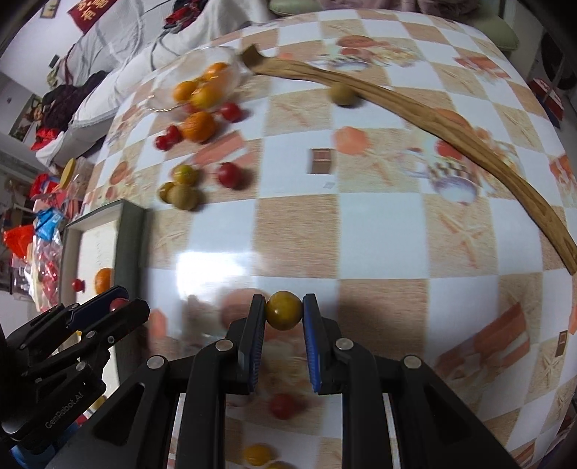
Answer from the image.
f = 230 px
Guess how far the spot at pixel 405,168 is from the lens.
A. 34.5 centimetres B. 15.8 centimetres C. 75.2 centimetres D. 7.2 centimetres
B. 15.8 centimetres

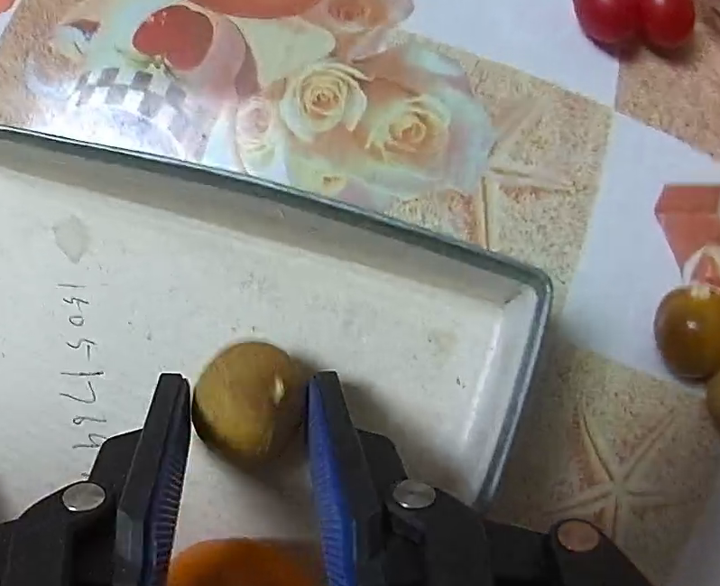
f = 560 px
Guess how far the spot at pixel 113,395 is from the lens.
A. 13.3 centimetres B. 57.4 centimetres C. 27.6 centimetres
A. 13.3 centimetres

